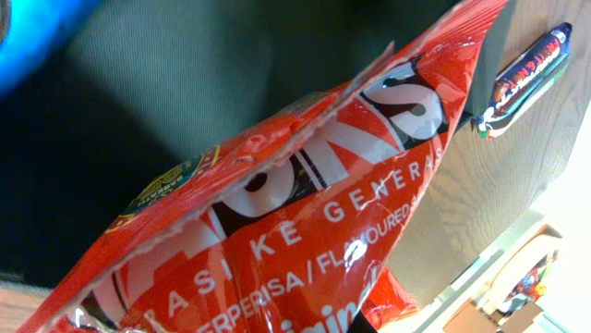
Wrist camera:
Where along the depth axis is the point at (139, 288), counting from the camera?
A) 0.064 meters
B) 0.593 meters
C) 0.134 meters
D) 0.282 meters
A
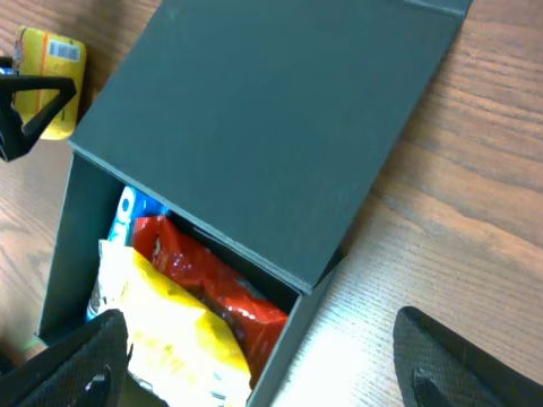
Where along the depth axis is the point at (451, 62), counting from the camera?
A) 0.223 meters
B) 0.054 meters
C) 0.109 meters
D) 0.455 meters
A
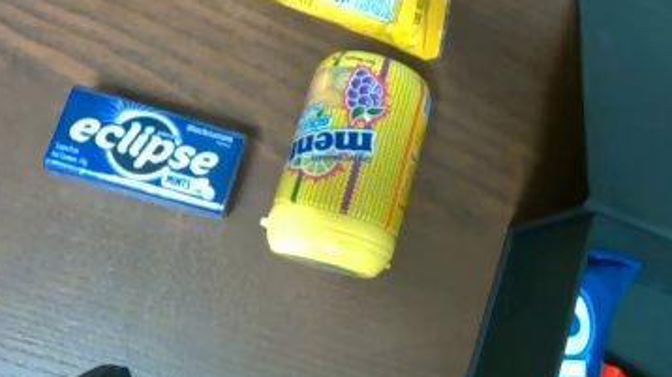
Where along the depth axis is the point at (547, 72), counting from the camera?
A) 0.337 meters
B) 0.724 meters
A
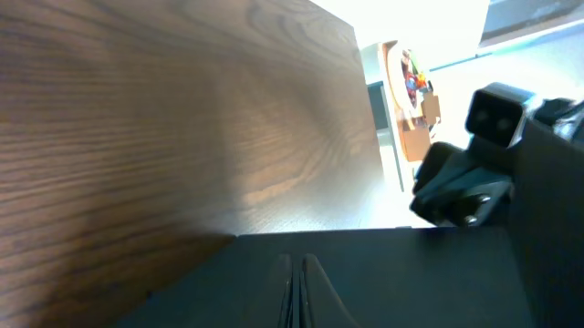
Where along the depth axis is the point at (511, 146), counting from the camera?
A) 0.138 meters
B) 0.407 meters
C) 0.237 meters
C
